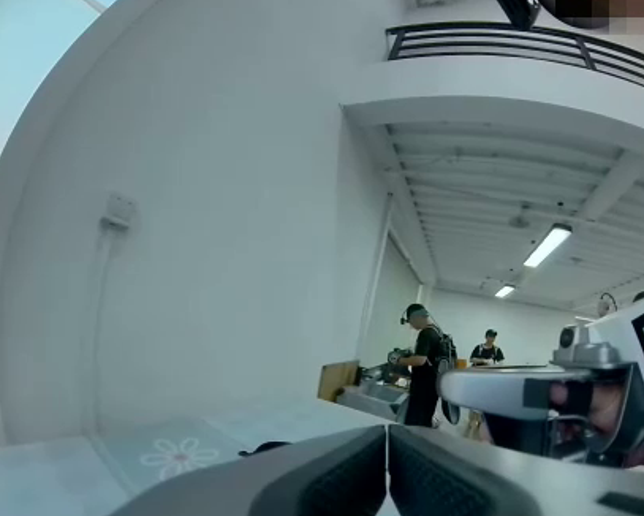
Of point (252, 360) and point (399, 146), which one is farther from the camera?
Point (399, 146).

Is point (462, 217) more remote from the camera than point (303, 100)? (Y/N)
Y.

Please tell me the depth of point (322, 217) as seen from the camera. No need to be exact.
About 5 ft.

